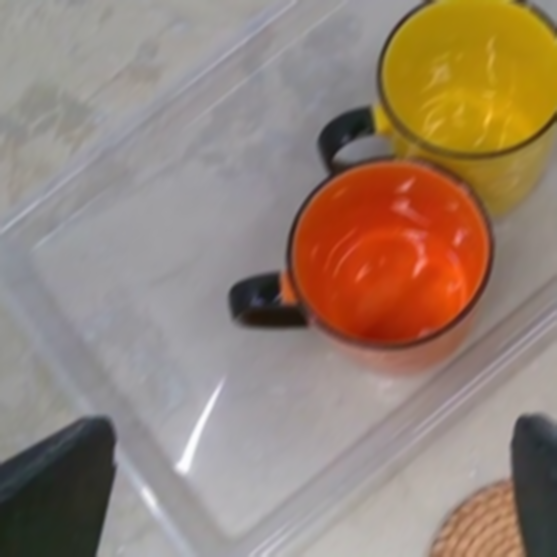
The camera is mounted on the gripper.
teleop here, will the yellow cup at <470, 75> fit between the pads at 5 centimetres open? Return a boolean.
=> False
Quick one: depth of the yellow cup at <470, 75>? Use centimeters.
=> 42.1
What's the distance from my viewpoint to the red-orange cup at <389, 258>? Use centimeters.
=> 41.2
